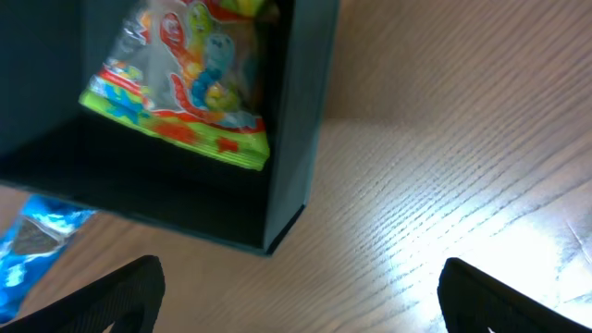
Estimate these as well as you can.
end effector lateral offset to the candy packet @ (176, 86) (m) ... left 0.069
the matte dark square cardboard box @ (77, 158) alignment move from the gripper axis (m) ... left 0.179, down 0.028
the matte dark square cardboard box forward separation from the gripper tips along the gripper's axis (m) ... 0.148
